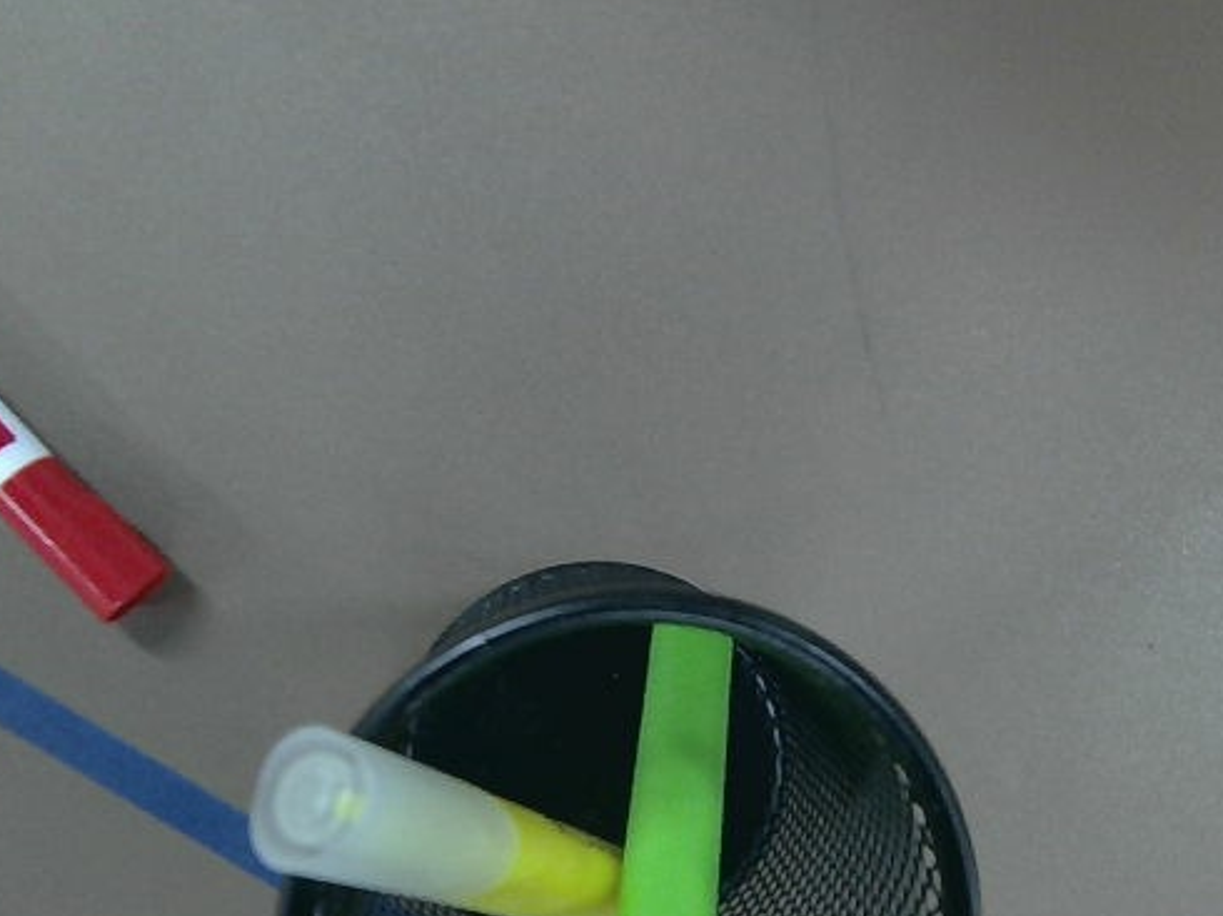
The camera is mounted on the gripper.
The yellow pen at pixel (428, 824) is roughly 0.015 metres across.
For the yellow pen at pixel (428, 824) versus the green pen at pixel (662, 902), closer to the camera is the yellow pen.
In the real scene, the green pen at pixel (662, 902) and the yellow pen at pixel (428, 824) are separated by 0.041 metres, point to point.
